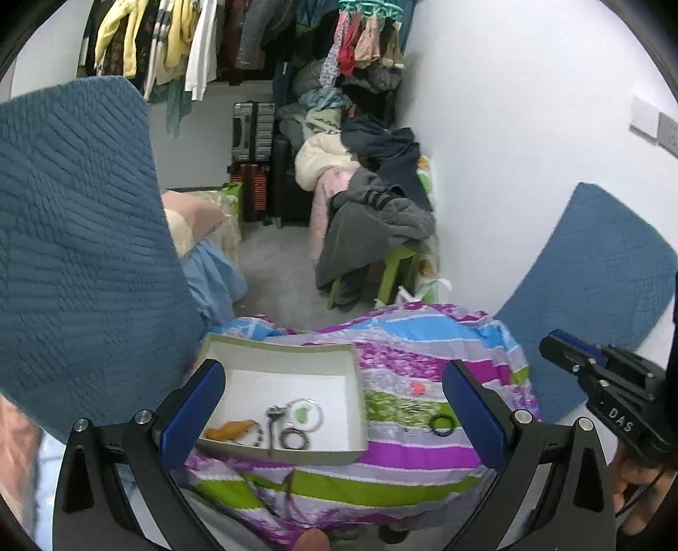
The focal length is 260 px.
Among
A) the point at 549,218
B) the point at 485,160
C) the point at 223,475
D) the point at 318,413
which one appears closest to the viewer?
the point at 223,475

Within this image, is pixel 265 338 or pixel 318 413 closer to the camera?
pixel 318 413

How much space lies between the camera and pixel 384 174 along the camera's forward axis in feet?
3.345

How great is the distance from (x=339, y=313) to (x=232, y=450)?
0.955m

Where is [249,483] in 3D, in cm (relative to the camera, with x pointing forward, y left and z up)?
(26.1, 11.2, -26.7)

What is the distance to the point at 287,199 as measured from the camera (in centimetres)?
160.3

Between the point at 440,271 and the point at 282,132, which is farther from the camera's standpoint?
the point at 282,132

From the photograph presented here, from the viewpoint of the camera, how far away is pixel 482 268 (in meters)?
0.780

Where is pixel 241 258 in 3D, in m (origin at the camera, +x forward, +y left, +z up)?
(1.431, 0.527, 0.149)

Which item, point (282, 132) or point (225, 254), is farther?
point (282, 132)

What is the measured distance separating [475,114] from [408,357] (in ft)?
2.914

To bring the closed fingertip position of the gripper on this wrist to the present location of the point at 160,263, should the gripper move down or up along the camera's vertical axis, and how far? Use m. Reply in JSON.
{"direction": "up", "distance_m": 0.066}

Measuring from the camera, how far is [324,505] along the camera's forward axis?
287mm

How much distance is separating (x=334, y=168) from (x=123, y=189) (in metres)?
1.037

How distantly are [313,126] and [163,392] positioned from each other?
58.43 inches

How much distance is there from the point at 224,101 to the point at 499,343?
231.1 cm

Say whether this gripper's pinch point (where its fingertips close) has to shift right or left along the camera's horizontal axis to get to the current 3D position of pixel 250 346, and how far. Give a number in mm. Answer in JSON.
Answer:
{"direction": "left", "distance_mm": 133}

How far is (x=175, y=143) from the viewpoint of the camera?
5.711 feet

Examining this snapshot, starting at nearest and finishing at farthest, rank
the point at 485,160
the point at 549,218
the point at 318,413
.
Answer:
the point at 318,413 < the point at 549,218 < the point at 485,160

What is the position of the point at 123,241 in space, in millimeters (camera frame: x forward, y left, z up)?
(236, 253, 52)

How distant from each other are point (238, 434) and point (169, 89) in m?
1.823

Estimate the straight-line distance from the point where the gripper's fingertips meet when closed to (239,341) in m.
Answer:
0.306

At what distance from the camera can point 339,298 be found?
3.803 ft

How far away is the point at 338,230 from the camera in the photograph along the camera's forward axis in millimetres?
990

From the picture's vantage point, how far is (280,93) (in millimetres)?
1524

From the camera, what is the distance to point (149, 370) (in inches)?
10.95

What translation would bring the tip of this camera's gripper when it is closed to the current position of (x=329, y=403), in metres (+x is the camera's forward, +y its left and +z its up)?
(0.304, 0.006, -0.179)
